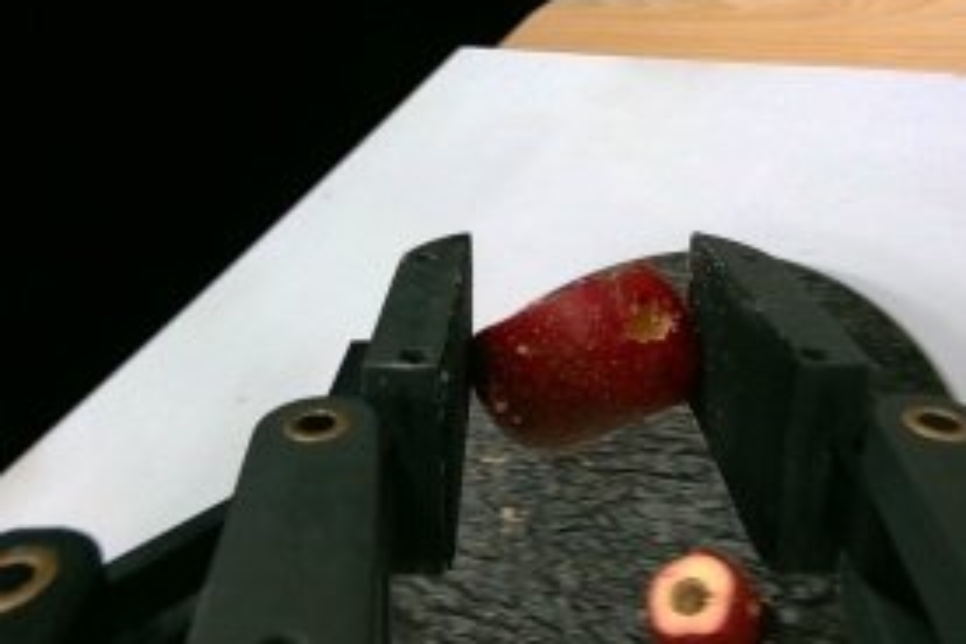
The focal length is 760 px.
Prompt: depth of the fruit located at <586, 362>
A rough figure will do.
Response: Around 0.09 m

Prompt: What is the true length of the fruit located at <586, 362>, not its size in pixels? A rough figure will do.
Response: Around 0.03 m

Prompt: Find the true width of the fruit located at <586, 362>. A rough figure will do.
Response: Around 0.02 m

